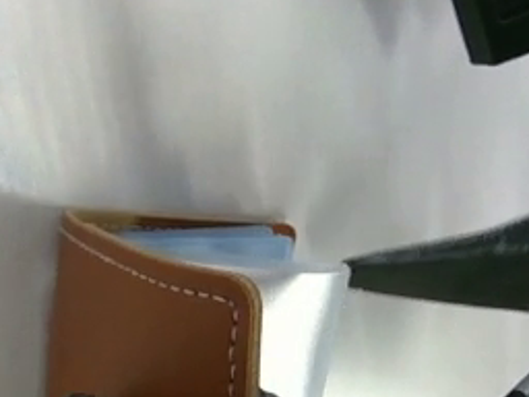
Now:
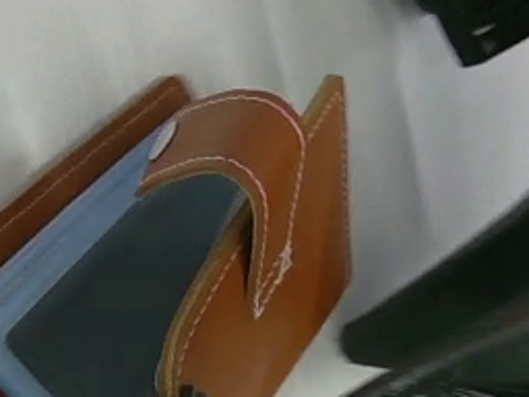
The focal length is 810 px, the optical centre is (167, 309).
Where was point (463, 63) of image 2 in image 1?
[472, 59]
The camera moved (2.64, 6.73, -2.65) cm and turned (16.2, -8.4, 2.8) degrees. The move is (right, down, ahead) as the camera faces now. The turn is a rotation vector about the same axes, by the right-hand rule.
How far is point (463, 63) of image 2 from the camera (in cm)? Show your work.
Same point in image 1: (472, 59)
Lens distortion: small
Corrected for the turn = (472, 59) rotated by (-16.2, 8.4, -2.8) degrees = (590, 270)
Shift in y = 270 - 63 = 207 px
Pixels from centre = 270 - 309 = -39 px
Depth = (focal length * move down - pixels from centre * move ahead) / shift = (810 * 6.73 - (-39) * (-2.65)) / 207 = (5451.3 - 103.35) / 207 = 5347.95 / 207 = 25.8 cm
